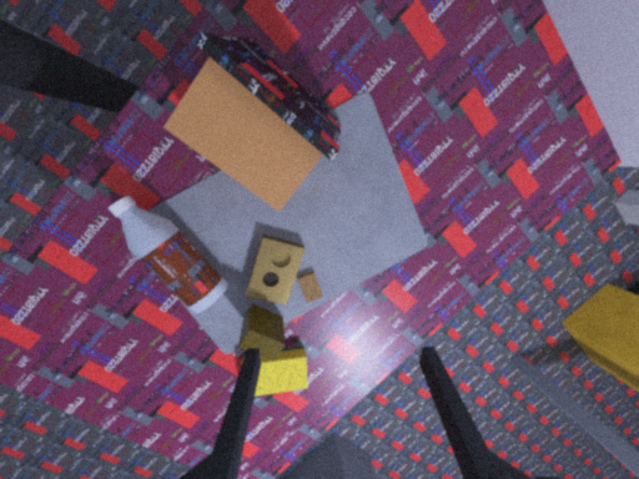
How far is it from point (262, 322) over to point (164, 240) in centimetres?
19.2

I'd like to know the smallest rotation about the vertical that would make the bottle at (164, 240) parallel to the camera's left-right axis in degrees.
56

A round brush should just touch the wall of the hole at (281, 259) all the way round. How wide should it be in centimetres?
3.0

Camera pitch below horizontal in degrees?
70

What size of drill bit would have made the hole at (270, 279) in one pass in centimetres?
2.7

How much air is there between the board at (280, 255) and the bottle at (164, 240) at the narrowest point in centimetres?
3.2

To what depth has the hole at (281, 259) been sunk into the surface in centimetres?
0.7

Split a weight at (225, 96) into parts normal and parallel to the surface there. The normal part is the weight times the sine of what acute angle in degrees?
90

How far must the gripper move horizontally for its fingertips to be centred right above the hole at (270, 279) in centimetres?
11.5

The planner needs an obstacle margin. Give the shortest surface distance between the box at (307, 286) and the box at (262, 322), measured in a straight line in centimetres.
5.2

